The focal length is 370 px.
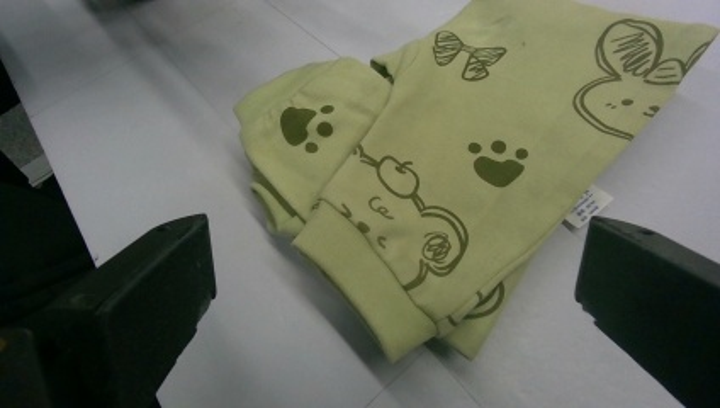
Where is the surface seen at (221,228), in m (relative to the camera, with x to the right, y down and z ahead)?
(-0.077, 0.014, 0.207)

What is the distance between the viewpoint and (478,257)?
0.158 meters

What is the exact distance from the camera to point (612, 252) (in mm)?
81

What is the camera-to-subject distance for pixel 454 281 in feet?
0.502

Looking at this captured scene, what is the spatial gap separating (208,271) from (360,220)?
76mm

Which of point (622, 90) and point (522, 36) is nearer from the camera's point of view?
point (622, 90)

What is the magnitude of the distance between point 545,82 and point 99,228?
0.266 meters

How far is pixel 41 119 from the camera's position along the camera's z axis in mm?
267

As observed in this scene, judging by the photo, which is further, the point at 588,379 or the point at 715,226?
the point at 715,226

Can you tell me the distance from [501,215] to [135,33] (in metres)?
0.321

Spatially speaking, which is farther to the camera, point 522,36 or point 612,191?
point 522,36

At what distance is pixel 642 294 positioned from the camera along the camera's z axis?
7.4 cm

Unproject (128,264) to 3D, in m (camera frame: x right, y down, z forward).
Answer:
(-0.043, 0.011, 0.068)

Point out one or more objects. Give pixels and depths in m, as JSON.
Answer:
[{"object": "small white label", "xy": [588, 206], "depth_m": 0.186}, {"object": "cloth", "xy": [474, 160], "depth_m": 0.183}]

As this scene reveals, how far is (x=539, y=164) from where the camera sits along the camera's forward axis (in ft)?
0.573

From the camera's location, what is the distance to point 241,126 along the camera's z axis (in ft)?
0.601

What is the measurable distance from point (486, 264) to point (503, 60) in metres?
0.124

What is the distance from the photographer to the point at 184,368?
0.566 ft
